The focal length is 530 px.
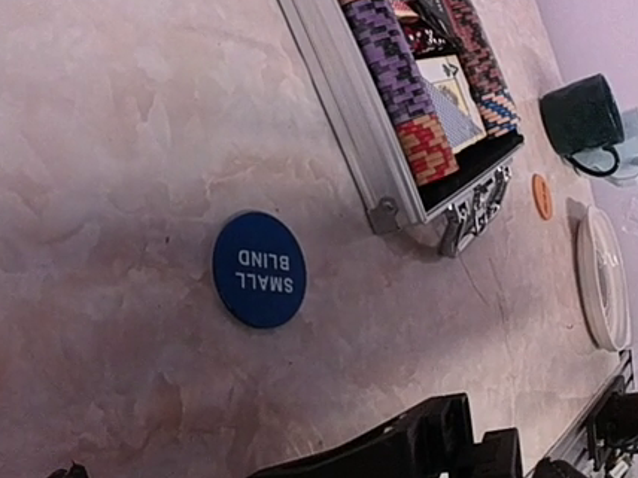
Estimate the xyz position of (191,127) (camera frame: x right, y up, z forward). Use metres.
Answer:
(-0.052, 0.046, 0.208)

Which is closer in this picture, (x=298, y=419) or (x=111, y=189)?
(x=111, y=189)

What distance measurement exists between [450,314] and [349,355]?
10.5 centimetres

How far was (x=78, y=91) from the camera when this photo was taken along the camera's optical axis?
17.3 cm

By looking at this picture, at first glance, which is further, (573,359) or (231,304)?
(573,359)

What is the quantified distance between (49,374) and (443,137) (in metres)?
0.22

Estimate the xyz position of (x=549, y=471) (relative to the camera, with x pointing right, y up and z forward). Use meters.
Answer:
(0.044, -0.044, 0.087)

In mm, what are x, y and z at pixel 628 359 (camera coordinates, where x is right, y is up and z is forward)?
(499, -193, 734)

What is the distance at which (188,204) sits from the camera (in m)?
0.20

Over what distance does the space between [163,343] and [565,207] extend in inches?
21.15

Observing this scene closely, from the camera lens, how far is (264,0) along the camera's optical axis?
0.26 m

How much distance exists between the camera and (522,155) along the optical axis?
497 mm

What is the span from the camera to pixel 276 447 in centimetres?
20.7

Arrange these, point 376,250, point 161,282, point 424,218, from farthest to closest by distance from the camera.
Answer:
point 376,250 → point 424,218 → point 161,282

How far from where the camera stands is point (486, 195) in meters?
0.37

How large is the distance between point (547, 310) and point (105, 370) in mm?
424

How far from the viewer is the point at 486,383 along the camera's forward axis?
350 millimetres

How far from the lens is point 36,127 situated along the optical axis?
0.520 ft

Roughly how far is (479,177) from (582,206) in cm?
41.3

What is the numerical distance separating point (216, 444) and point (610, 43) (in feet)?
2.82

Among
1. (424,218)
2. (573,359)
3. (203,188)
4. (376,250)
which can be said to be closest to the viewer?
(203,188)

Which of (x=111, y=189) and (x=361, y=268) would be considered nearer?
(x=111, y=189)

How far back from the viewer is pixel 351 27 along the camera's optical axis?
0.26 metres
